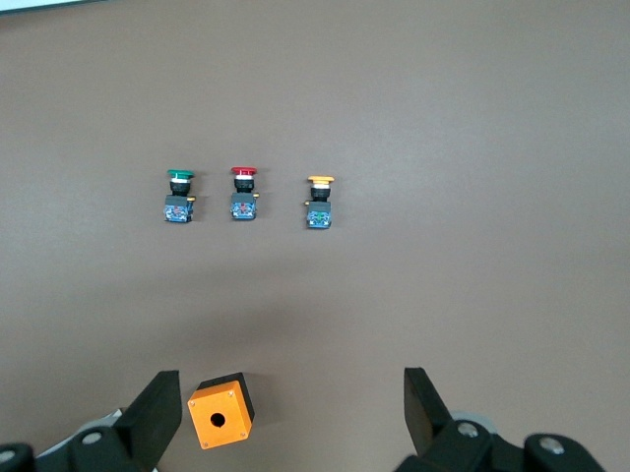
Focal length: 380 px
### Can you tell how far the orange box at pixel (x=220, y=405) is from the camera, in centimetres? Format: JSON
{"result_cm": 55.6}

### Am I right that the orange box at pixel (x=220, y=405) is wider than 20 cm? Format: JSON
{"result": false}

